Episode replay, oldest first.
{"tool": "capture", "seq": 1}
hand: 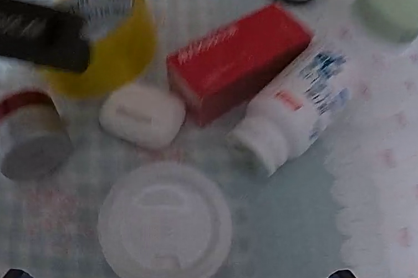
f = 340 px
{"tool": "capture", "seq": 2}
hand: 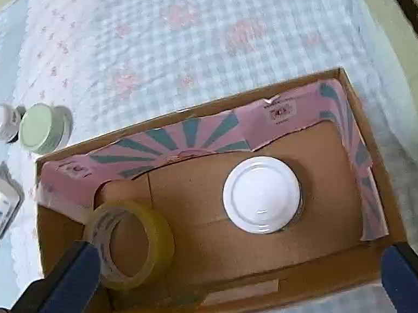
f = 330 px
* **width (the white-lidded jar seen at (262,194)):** 7 centimeters
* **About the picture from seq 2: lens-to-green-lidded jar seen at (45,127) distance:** 39 centimeters
